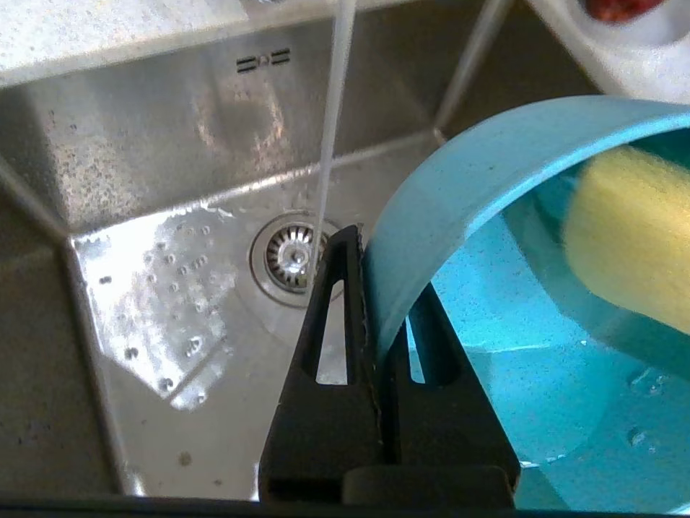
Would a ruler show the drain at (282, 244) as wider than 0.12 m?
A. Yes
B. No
B
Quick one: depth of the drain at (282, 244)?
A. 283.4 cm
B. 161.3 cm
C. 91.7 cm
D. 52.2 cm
D
